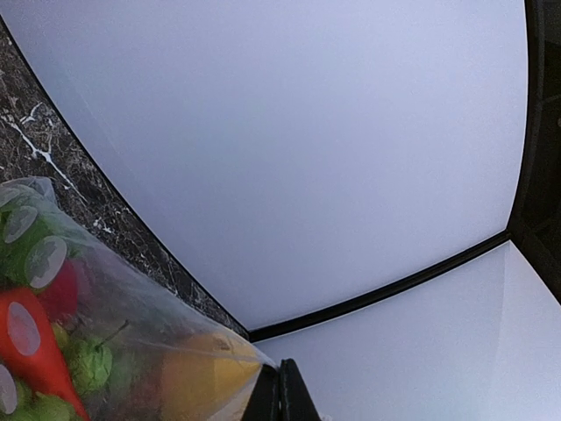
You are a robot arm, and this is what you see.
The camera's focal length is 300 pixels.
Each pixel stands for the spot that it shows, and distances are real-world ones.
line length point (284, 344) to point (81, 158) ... 77.9 centimeters
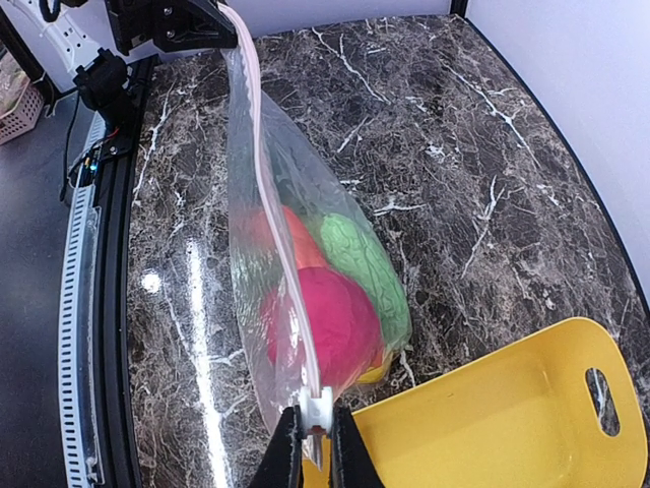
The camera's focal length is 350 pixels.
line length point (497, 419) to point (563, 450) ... 10.0 centimeters
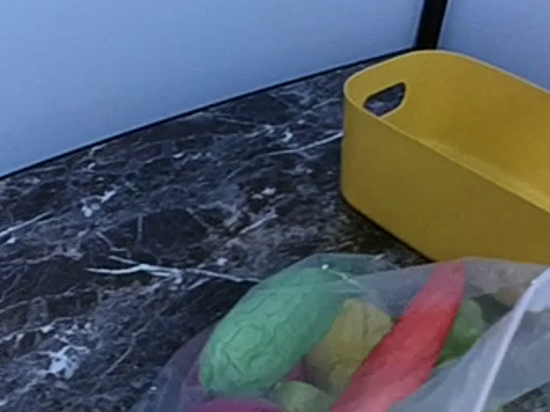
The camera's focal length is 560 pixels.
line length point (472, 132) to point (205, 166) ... 30.0 centimeters
